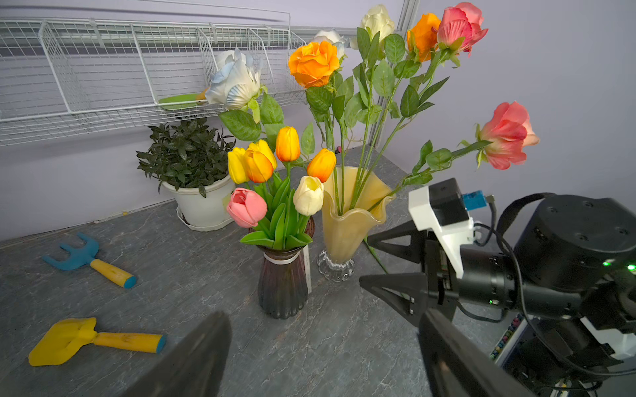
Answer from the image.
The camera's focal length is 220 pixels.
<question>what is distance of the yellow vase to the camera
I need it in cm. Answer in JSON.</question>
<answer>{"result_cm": 38.9}</answer>
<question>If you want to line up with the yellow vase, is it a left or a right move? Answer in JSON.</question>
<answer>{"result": "right"}</answer>
